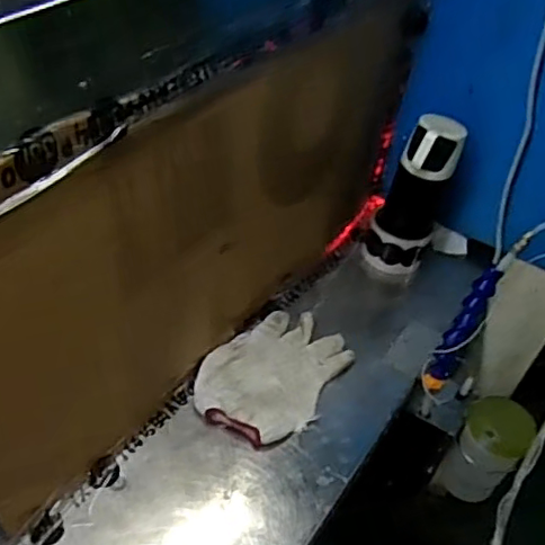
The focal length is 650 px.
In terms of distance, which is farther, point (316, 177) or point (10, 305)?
point (316, 177)

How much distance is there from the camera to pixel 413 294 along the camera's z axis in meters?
0.970

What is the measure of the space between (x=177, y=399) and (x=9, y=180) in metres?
0.383

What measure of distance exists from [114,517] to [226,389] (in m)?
0.189

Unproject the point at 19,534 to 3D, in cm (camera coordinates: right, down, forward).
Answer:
(-23.2, 24.0, 56.0)

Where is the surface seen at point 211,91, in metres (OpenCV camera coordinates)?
(-0.051, -0.146, 0.538)

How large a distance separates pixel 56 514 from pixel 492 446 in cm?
51.2

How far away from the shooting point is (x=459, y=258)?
977mm

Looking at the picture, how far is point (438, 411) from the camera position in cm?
83.2

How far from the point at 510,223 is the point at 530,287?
4.45 inches

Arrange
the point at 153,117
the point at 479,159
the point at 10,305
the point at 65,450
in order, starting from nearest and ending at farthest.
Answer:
the point at 10,305, the point at 153,117, the point at 65,450, the point at 479,159

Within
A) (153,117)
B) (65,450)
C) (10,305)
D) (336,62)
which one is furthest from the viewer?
(336,62)

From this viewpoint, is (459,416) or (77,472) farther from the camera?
(459,416)

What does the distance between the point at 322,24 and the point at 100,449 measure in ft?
1.544

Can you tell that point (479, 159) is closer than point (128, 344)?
No

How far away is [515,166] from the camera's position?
0.879 m

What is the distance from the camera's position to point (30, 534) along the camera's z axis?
564 mm

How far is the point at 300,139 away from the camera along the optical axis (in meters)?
0.721

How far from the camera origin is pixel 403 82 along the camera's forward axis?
2.908 ft

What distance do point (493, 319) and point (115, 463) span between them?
67.4cm

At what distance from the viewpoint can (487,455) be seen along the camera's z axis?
0.795m

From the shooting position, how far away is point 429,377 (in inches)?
30.88

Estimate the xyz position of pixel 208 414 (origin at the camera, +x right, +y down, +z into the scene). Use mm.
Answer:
(-69, 155, 690)
